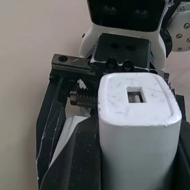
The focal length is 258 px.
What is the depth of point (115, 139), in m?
0.067
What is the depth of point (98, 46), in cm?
16.9
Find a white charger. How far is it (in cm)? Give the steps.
Position in the image: (140, 154)
Opposite edges: (102, 158), (174, 156)
Apparent size = sqrt((174 - 102)**2 + (158 - 156)**2) = 72 px
Actual size ~ 2.0 cm
Depth = focal length * actual size / apparent size = 258 * 2.0 / 72 = 7.2 cm
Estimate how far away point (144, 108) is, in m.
0.070
